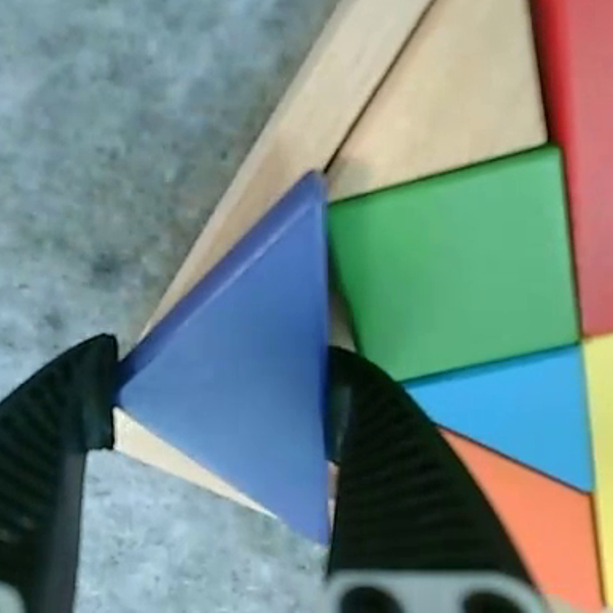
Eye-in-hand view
Can you tell how far the green square is from the camera? Give it in centimetres.
Answer: 11
Is the green square small enough across to fit a 5.7 centimeters opening?
Answer: yes
Depth to the tan triangle @ x=459, y=102, please. Give it in centimetres.
Answer: 10
